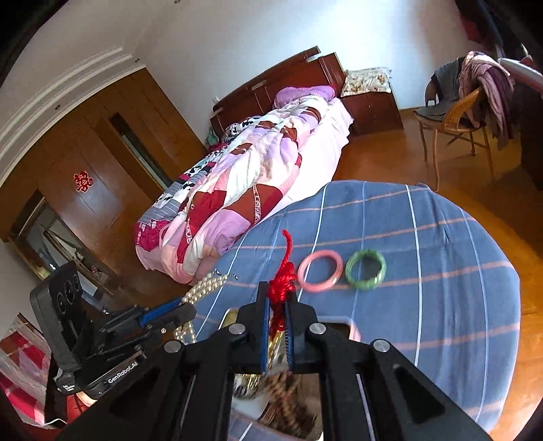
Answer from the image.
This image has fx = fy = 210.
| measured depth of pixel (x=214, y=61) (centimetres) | 203 |
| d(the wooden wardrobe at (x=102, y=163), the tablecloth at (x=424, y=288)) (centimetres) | 345 |
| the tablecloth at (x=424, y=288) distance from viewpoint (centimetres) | 21 |
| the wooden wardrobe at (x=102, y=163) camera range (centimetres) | 211 |
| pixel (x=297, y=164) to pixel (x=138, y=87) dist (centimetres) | 345 |
